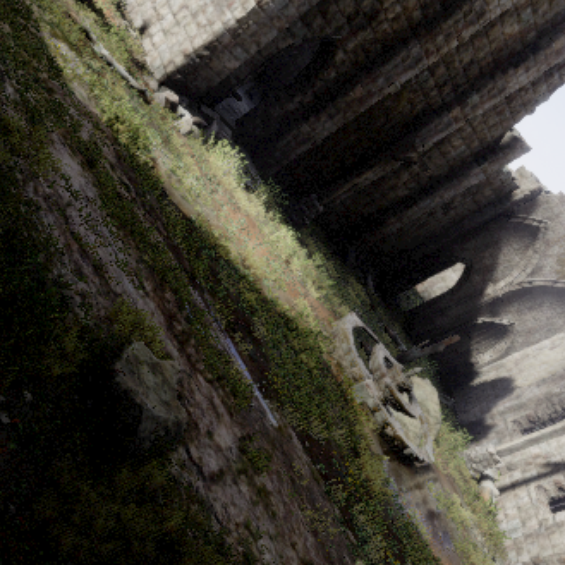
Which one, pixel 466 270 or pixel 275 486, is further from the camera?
pixel 466 270

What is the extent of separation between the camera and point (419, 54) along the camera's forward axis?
57.9ft

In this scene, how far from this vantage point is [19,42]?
29.5 feet

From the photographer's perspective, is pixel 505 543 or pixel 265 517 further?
pixel 505 543

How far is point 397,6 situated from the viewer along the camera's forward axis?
53.1ft

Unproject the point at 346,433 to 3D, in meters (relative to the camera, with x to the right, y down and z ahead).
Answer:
(1.20, 3.10, 11.94)

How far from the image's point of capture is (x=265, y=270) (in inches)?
517

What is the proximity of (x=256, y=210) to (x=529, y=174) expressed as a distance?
62.0 ft

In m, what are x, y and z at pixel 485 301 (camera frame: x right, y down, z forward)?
(10.29, 0.90, 31.34)

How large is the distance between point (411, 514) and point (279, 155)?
38.6 feet

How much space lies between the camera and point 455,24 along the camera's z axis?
56.3 ft

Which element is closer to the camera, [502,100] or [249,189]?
[249,189]

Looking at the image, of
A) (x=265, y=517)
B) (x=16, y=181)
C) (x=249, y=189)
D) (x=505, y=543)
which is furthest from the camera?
(x=505, y=543)

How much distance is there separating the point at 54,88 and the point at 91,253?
388 centimetres

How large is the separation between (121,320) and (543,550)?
16.4 m

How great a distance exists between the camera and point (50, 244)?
6.58 m

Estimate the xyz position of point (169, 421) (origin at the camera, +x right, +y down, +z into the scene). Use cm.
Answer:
(-139, 166, 652)

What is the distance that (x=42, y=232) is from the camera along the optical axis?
6.68 m

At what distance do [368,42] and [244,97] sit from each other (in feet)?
26.1

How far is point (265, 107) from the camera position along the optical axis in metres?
17.8

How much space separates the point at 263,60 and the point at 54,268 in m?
11.5

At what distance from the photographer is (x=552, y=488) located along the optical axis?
21.4 metres

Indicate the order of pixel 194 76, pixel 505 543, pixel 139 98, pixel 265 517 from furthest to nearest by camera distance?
1. pixel 505 543
2. pixel 194 76
3. pixel 139 98
4. pixel 265 517
